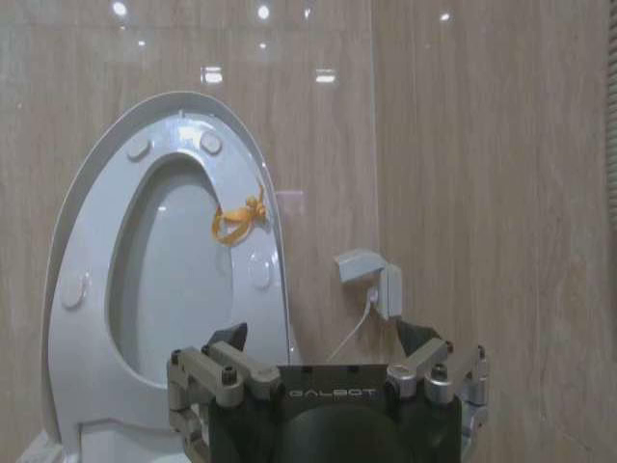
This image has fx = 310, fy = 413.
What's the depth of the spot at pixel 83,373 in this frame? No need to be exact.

Around 46 cm.

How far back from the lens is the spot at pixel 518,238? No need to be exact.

Around 37 cm.

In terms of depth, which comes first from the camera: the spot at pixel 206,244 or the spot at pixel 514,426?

The spot at pixel 514,426.

